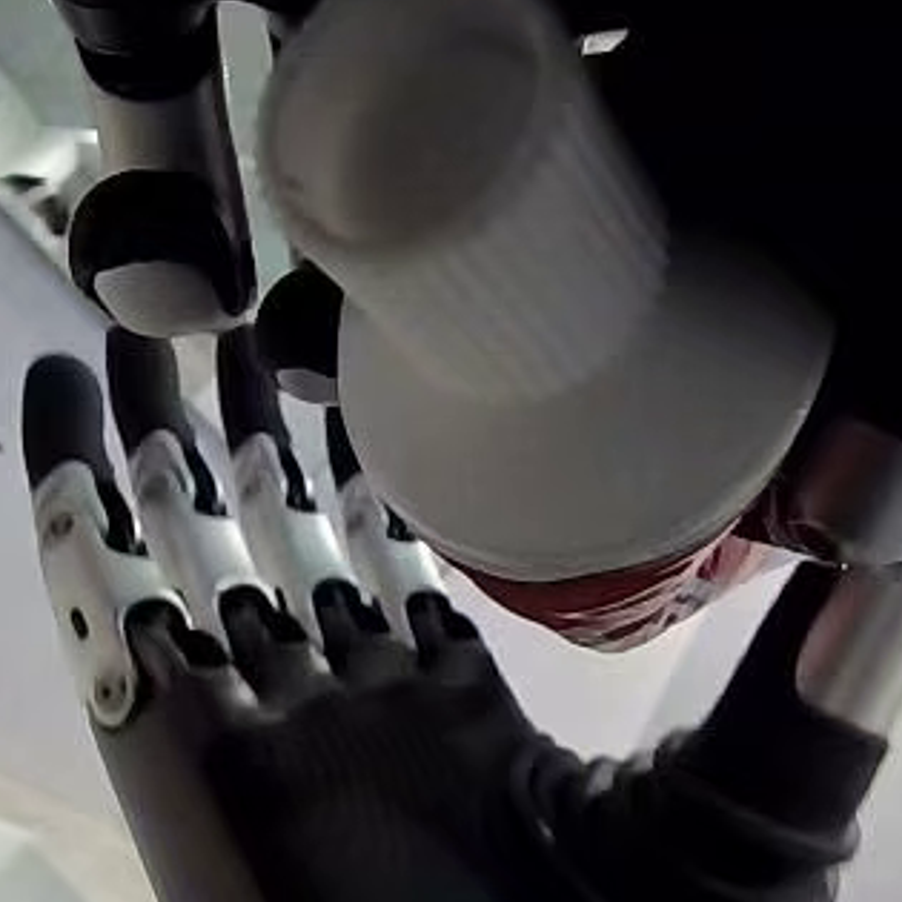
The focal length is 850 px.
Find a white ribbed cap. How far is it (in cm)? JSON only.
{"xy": [448, 173], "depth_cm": 5.6}
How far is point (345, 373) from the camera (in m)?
0.083
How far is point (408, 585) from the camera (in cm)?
15.6
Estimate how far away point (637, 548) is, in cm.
7.0
